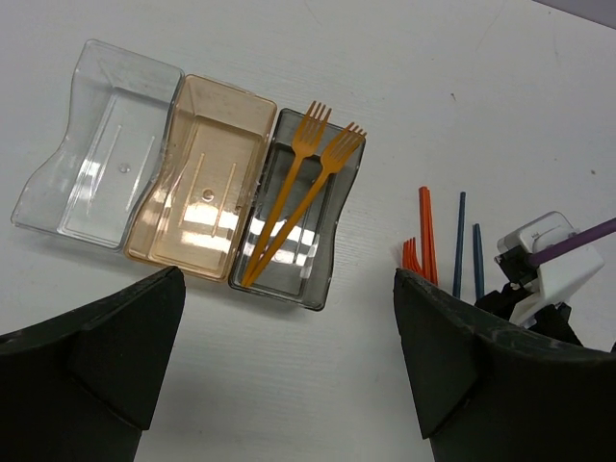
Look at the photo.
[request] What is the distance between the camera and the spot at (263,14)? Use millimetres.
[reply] That's 407 mm.
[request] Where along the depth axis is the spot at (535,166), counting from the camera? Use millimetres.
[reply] About 449 mm from the camera.
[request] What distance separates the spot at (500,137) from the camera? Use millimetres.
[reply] About 445 mm.
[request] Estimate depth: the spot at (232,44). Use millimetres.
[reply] Its depth is about 395 mm.
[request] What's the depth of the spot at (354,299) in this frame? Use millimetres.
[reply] Maybe 379 mm.
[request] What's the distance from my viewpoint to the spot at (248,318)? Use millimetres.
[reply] 356 mm, roughly.
